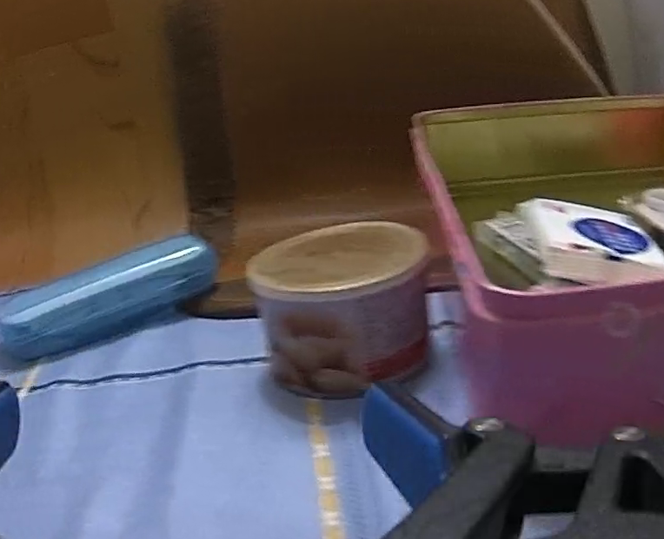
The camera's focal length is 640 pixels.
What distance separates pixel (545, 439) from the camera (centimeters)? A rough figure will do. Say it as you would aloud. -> twenty-two centimetres
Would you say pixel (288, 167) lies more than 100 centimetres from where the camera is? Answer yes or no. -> no
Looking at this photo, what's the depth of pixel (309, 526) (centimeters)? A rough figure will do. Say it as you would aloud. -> twenty-one centimetres
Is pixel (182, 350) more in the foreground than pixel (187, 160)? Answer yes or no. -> yes
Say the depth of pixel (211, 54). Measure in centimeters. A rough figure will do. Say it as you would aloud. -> forty-eight centimetres
